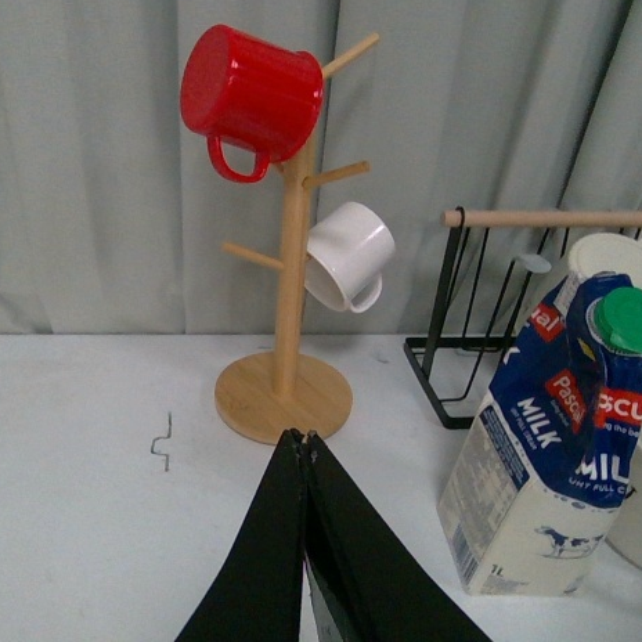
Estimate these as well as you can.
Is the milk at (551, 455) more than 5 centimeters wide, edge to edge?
Yes.
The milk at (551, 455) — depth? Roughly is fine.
Roughly 29 centimeters.
